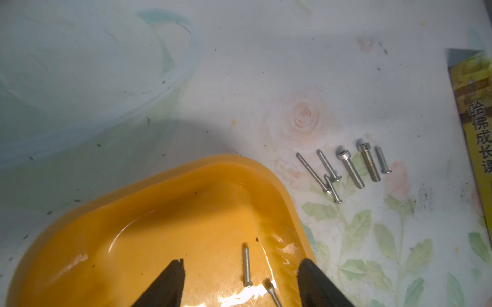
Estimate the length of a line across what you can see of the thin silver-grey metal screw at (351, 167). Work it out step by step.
Actual size ≈ 5.0 cm
Edge pixels: (341, 151), (364, 186)
Apparent size = √((364 − 341)² + (186 − 151)²) = 42 px
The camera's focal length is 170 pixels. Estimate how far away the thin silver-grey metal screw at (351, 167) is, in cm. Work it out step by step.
Distance = focal length × actual size ÷ apparent size = 170 × 5.0 ÷ 42 = 20.2 cm
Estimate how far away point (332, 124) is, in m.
0.22
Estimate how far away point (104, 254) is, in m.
0.14
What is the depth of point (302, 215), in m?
0.19
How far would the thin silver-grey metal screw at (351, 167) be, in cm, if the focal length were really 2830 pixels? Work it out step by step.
Distance = focal length × actual size ÷ apparent size = 2830 × 5.0 ÷ 42 = 336.9 cm
